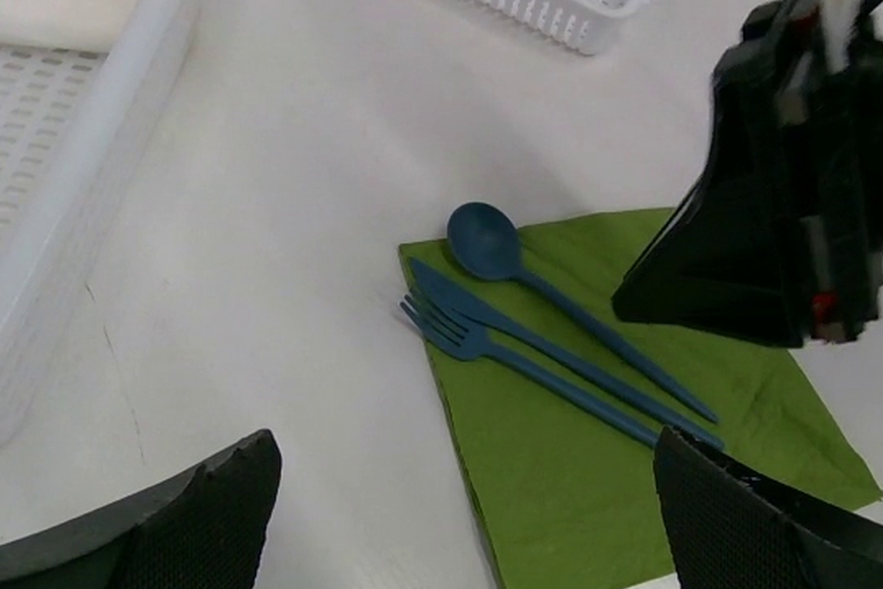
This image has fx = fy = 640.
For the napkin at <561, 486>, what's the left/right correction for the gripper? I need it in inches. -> 1.8 inches to the right
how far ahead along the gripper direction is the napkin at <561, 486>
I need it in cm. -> ~6.4 centimeters
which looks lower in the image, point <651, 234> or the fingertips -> the fingertips
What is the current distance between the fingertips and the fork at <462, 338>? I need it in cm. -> ~17.2 centimeters
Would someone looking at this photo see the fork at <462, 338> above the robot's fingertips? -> yes
